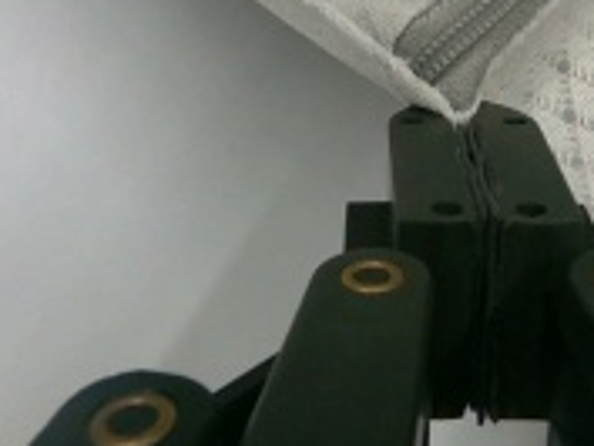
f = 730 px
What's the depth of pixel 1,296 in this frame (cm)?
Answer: ~15.6 cm.
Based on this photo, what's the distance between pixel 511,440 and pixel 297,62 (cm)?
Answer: ~9.8 cm.
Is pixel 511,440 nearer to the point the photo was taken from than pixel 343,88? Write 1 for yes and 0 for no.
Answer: 1
